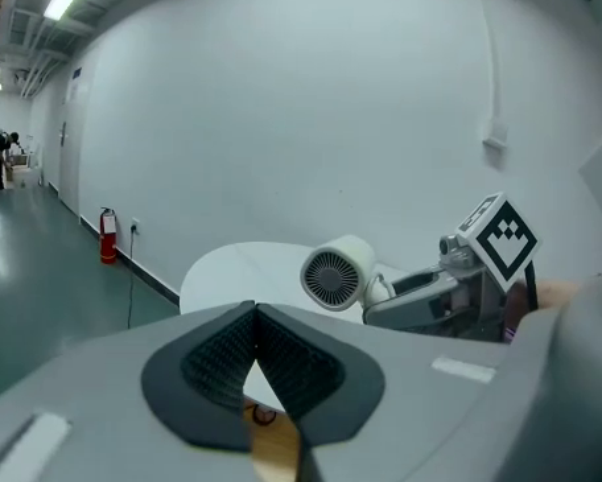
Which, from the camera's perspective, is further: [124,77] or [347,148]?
[124,77]

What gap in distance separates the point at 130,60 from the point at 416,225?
7.186 ft

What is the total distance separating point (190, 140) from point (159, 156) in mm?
284

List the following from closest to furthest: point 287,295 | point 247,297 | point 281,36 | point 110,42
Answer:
1. point 247,297
2. point 287,295
3. point 281,36
4. point 110,42

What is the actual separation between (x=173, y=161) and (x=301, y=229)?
81.5cm

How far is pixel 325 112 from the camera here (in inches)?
27.29

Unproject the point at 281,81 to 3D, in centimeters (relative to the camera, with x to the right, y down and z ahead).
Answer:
(-5.0, -67.4, 68.3)

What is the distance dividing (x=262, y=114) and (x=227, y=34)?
541mm

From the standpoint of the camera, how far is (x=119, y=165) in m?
1.037

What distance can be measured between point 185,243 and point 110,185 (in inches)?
39.25

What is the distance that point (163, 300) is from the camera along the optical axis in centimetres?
118.0

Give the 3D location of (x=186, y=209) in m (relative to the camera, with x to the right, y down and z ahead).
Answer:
(-0.624, -0.162, 0.965)

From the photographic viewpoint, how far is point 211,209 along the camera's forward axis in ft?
3.034

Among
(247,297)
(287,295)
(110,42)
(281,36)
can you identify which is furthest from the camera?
(110,42)

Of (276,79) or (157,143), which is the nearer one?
(276,79)

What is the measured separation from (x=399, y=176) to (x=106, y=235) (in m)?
1.948

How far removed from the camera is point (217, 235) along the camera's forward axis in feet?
3.136

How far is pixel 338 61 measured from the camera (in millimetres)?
617

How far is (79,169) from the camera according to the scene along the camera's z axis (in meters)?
1.234

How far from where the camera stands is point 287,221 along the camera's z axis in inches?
33.48

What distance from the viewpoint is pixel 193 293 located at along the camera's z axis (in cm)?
34.6

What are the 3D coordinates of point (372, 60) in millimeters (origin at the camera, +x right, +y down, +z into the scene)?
(326, -679, 592)

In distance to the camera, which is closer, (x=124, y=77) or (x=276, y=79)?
(x=276, y=79)
